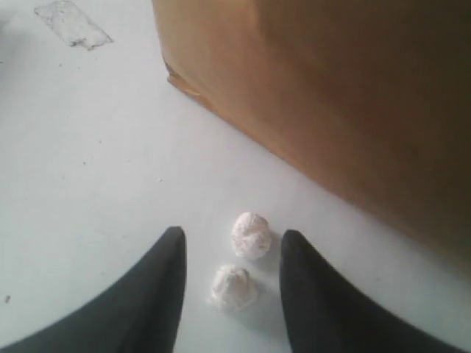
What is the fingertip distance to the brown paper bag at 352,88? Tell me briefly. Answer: Estimated at 2.5 in.
